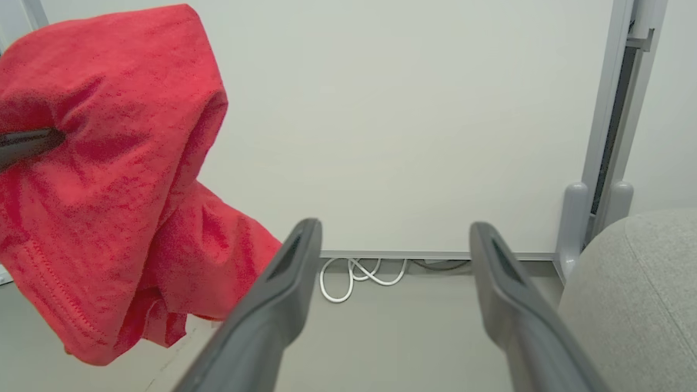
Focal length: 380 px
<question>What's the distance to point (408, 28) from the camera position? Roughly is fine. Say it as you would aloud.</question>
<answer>Twenty-three inches</answer>
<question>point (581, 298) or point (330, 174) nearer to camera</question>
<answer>Point (581, 298)</answer>
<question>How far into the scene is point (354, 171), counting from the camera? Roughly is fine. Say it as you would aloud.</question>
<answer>Twenty-nine inches</answer>
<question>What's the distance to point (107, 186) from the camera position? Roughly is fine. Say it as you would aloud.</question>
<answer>Seven inches</answer>
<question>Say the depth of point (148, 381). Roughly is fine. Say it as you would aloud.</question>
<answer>Twenty-seven inches</answer>
